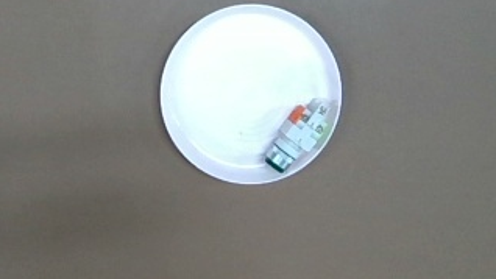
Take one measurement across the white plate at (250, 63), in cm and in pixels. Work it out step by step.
Actual span ≈ 18.3 cm
Edges: (161, 94), (340, 94)
Span in pixels = 340 - 161 = 179 px
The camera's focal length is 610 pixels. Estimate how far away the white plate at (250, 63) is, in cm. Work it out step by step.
Depth = focal length · actual span / span in pixels = 610 · 18.3 / 179 = 62.4 cm
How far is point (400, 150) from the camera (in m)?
0.634
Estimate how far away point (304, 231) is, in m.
0.642
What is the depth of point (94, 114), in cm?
63.6
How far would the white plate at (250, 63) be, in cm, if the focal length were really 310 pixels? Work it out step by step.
Depth = focal length · actual span / span in pixels = 310 · 18.3 / 179 = 31.7 cm
